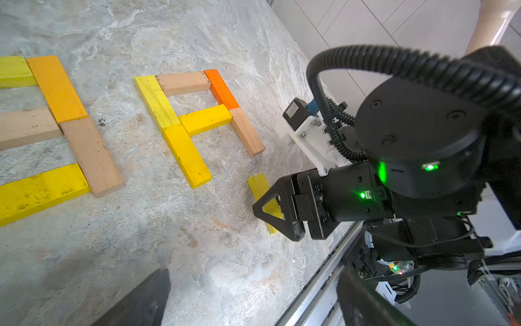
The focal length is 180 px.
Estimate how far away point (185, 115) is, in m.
0.281
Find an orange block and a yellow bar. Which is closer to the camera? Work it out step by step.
Orange block: at (221, 92), depth ≈ 33.6 cm
Yellow bar: at (147, 85), depth ≈ 27.2 cm
Depths: 27.2 < 33.6
Answer: yellow bar
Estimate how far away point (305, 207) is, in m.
0.188
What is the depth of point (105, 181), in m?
0.199
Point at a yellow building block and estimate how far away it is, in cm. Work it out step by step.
Position in the image: (207, 119)
Endpoints: (202, 109), (209, 129)
Size in the image = √((209 − 202)² + (129 − 109)²) = 21 px
Actual size ≈ 3.3 cm
Distance from the camera = focal length × actual size ÷ size in the image = 180 × 3.3 ÷ 21 = 28.3 cm
